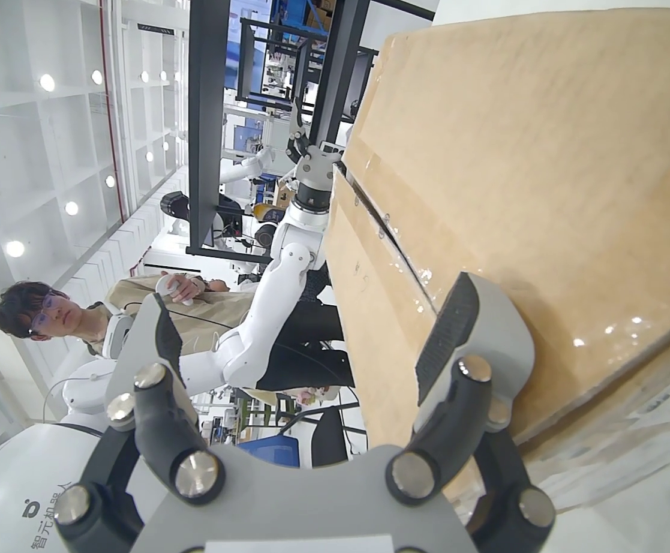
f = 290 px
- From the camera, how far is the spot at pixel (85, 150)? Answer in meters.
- The spot at pixel (85, 150) has a depth from the camera of 4.06 metres.
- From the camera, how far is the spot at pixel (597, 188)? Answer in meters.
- The spot at pixel (597, 188) has a depth from the camera of 0.08 metres.
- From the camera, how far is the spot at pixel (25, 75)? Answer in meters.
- The spot at pixel (25, 75) has a depth from the camera of 2.86 metres.
